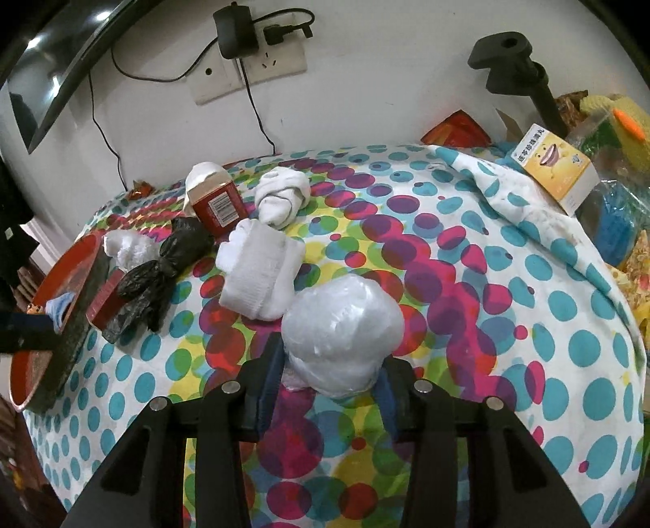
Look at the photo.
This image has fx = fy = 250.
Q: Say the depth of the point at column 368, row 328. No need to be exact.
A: ~9 cm
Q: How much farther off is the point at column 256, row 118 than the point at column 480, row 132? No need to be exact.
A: ~5 cm
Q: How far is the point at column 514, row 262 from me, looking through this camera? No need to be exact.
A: ~14 cm
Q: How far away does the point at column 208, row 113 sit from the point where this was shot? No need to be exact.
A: ~28 cm
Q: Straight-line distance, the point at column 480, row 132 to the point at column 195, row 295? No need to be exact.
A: ~36 cm
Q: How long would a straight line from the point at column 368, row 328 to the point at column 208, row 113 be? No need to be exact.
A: ~37 cm
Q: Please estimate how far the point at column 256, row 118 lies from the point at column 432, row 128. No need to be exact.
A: ~23 cm
